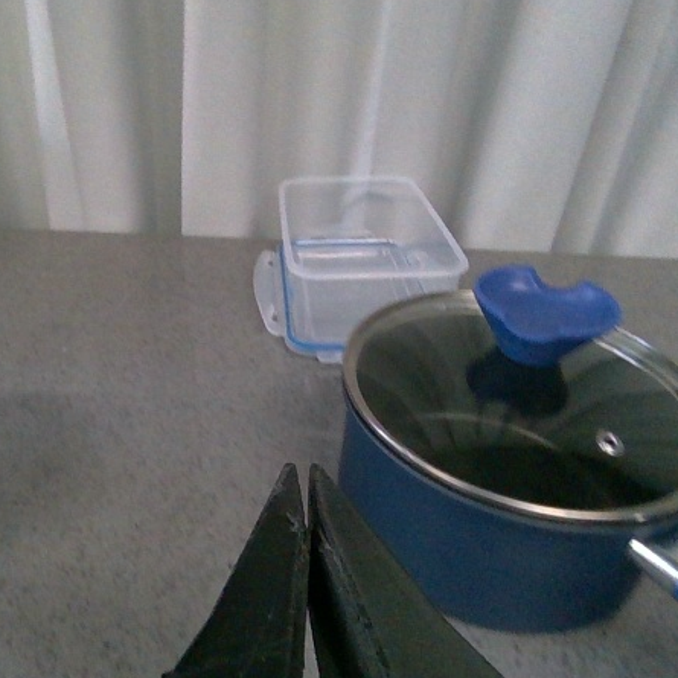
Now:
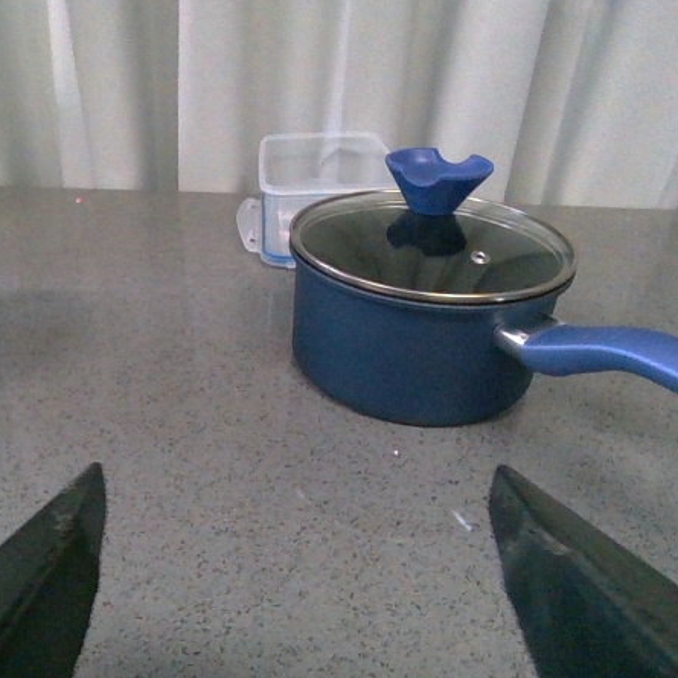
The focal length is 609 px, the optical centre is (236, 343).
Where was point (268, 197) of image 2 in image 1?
[293, 275]
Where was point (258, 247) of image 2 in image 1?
[281, 328]
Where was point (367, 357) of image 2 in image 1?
[452, 560]
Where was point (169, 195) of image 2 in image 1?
[172, 242]
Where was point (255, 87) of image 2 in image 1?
[271, 120]
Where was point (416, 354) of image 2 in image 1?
[521, 568]
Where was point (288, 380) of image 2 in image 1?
hidden
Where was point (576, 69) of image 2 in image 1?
[642, 104]
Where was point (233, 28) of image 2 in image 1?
[248, 54]
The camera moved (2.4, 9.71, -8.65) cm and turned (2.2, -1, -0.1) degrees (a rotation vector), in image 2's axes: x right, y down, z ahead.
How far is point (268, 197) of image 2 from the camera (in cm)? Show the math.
In image 1: (293, 275)
Lens distortion: small
Without the rotation = (293, 275) rotated by (-2.2, 1, 0.1) degrees = (304, 299)
Shift in y = 299 - 197 = 102 px
Pixels from centre = 299 - 343 = -44 px
Depth = (focal length × move down - pixels from centre × move ahead) / shift = (609 × 9.71 - (-44) × (-8.65)) / 102 = (5913.39 - 380.6) / 102 = 5532.79 / 102 = 54.2 cm
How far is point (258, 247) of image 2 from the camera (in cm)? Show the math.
In image 1: (281, 328)
Lens distortion: small
Without the rotation = (281, 328) rotated by (-2.2, 1, 0.1) degrees = (292, 351)
Shift in y = 351 - 247 = 104 px
Pixels from centre = 351 - 343 = 8 px
Depth = (focal length × move down - pixels from centre × move ahead) / shift = (609 × 9.71 - 8 × (-8.65)) / 104 = (5913.39 - (-69.2)) / 104 = 5982.59 / 104 = 57.5 cm
